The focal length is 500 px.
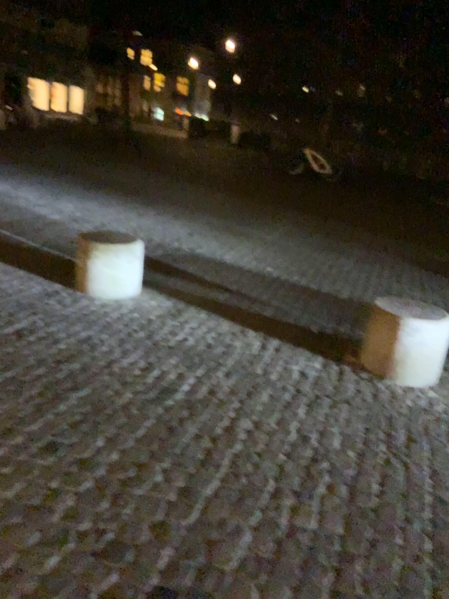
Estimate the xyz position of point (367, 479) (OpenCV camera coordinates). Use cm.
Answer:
(62, 81, 218)

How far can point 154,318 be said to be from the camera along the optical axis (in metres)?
3.61

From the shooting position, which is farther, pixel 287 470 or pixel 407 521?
pixel 287 470

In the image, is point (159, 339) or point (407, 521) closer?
point (407, 521)

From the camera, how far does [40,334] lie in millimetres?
3084

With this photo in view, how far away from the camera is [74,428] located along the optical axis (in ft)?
7.31

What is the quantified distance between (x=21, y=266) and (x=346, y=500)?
3.33 metres

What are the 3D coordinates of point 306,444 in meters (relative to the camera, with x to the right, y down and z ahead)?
(0.39, 0.72, 2.38)

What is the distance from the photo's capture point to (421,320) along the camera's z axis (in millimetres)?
3090

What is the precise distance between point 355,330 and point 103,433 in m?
2.25

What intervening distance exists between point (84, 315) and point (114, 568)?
83.4 inches

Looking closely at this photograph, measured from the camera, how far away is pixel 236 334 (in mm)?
3545

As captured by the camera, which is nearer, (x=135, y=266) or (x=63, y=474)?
(x=63, y=474)

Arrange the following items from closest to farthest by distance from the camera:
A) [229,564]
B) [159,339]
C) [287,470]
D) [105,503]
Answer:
[229,564] → [105,503] → [287,470] → [159,339]

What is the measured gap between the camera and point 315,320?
13.0 feet

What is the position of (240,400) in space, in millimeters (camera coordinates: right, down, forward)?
(92, 574, 2697)

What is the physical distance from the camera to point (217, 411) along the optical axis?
255 cm

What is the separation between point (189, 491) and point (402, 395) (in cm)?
159

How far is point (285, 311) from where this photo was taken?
4.09m

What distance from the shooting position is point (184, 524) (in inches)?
70.0

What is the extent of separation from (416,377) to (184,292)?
1949 millimetres

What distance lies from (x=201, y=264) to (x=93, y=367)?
2358 millimetres

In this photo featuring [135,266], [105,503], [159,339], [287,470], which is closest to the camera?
[105,503]
